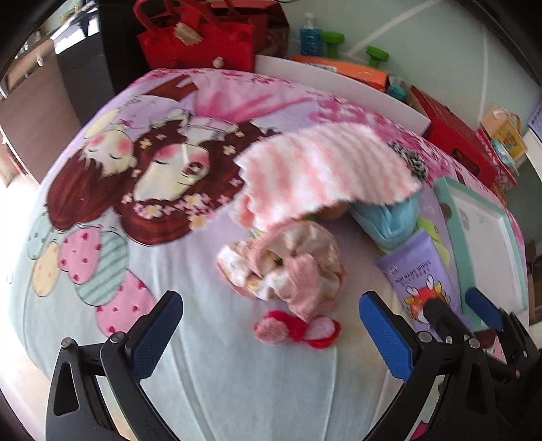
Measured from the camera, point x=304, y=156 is 13.6 centimetres away.
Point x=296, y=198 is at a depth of 12.8 centimetres.
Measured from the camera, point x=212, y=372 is 12.3 centimetres away.
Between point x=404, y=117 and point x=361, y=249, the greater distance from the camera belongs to point x=404, y=117.
